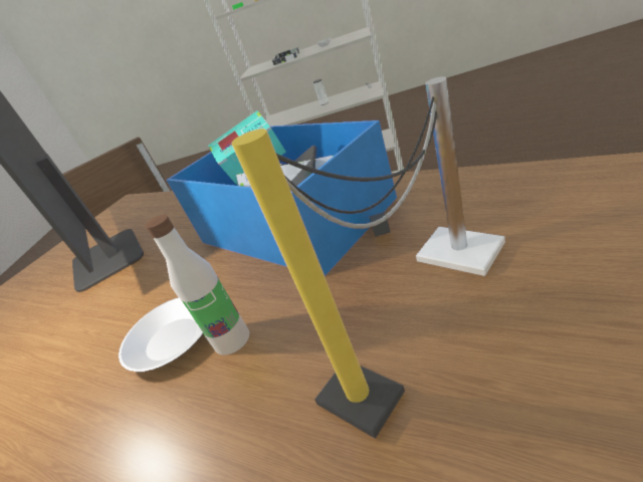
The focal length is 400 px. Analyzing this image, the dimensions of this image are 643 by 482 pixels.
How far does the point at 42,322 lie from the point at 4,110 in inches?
19.10

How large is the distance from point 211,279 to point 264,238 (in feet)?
0.65

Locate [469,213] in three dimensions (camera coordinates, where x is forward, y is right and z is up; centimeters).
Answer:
(70.8, 26.5, 4.9)

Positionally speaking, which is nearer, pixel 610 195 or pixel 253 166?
pixel 253 166

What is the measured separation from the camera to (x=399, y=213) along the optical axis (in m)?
0.78

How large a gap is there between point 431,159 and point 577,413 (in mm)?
2424

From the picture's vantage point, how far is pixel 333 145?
0.84 metres

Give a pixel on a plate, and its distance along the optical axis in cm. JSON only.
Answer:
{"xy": [159, 337], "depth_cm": 68.4}

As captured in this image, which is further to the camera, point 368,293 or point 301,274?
point 368,293

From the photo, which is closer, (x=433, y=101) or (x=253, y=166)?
(x=253, y=166)

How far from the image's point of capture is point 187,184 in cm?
79.2

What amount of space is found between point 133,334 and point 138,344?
0.02 metres

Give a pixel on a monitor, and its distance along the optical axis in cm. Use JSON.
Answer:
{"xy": [62, 205], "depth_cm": 86.3}

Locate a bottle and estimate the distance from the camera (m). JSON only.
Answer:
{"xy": [199, 289], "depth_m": 0.538}

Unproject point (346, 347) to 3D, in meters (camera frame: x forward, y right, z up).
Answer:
(0.411, 0.026, -0.111)

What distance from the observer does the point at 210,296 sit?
0.55 meters

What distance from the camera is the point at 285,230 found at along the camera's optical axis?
325 mm

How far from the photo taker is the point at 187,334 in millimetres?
667

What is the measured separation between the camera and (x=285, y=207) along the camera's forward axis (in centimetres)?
31.6

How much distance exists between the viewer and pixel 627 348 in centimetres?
42.7
